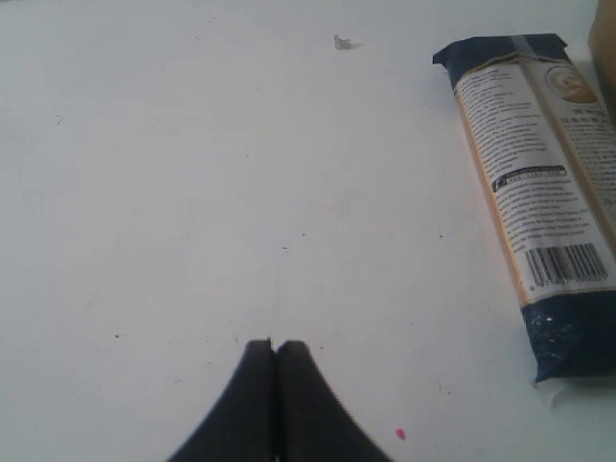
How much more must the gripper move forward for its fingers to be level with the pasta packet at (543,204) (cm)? Approximately 19.3 cm.
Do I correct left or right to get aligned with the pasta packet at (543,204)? Right.
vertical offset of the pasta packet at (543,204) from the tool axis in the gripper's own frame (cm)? Down 2.1 cm.
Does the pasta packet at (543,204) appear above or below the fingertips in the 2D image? Above.
